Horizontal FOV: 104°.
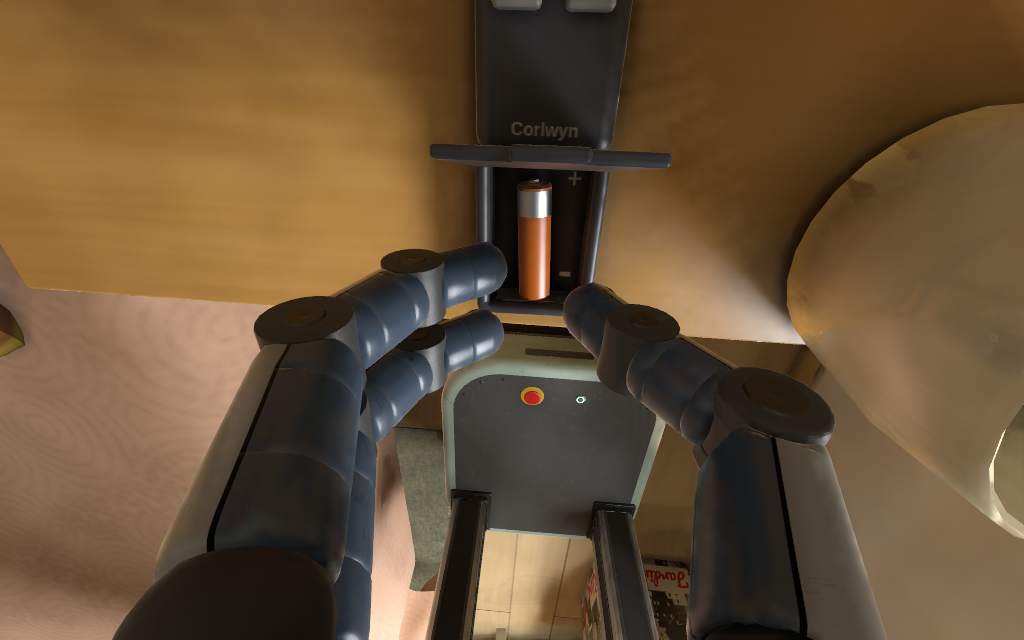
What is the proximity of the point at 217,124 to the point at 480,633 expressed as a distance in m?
2.324

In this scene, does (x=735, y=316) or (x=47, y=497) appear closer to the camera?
(x=735, y=316)

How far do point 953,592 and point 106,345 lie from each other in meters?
1.217

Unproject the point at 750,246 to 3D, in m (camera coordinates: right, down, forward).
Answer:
(0.106, -0.033, 0.177)

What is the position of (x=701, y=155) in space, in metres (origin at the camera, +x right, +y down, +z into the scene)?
(0.076, -0.066, 0.160)

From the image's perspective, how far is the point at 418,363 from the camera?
10.8 cm

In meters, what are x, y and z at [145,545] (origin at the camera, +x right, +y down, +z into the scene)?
(-0.519, 0.319, 0.567)

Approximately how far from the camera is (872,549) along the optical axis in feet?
2.625

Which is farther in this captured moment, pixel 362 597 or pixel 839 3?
pixel 839 3

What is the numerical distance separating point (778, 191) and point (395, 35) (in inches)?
6.38

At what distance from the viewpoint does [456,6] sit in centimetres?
14.1

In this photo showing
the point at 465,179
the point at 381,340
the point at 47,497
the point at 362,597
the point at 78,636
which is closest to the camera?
the point at 362,597

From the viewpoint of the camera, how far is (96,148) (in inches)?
6.81

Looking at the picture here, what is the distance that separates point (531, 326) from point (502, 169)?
0.753 meters

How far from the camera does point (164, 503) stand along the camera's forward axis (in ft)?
1.687

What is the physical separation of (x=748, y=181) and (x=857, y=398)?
0.091 meters

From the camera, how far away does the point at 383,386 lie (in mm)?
97

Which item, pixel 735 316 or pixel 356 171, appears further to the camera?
pixel 735 316

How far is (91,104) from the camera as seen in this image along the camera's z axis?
0.164m

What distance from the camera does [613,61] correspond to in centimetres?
12.9

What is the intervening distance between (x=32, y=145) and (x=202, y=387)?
32.4 centimetres

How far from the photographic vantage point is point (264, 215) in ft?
0.602

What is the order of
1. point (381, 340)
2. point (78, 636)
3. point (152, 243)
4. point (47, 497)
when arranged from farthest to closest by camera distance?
point (78, 636) → point (47, 497) → point (152, 243) → point (381, 340)
